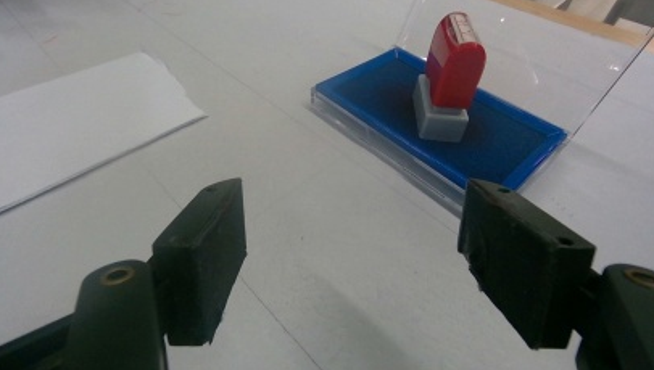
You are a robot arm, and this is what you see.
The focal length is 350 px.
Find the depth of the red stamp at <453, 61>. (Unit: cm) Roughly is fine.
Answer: 17 centimetres, roughly.
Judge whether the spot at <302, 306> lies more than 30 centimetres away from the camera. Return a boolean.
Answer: False
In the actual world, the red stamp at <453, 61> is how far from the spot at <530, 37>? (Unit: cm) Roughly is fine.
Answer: ~21 centimetres
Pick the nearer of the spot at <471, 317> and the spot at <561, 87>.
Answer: I'd say the spot at <471, 317>.
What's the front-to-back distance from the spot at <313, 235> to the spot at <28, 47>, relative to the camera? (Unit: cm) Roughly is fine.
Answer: 11 centimetres.
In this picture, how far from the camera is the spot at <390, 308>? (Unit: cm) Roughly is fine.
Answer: The depth is 15 centimetres.
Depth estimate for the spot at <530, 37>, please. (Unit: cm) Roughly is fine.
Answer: Close to 33 centimetres.
